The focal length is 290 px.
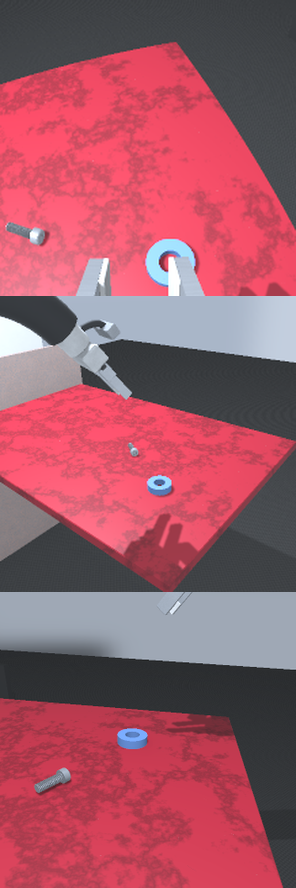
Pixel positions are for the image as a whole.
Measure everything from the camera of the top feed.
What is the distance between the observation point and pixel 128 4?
2.363 metres

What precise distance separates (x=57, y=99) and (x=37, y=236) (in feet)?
0.991

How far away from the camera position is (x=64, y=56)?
1.920m

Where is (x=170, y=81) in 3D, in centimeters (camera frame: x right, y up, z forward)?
(4.7, 13.9, 61.1)

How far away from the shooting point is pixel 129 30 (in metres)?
2.095

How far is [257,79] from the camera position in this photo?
1759mm

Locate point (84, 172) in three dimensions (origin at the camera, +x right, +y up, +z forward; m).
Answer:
(-0.105, -0.042, 0.482)

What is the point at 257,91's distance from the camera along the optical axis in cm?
169.1

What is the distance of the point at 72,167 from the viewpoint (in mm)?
488

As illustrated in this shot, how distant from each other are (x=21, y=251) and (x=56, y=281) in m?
0.074

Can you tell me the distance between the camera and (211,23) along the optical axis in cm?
216.1

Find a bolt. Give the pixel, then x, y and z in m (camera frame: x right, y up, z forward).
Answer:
(26,232), at (-0.180, -0.126, 0.398)

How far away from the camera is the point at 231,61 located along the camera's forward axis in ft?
6.111
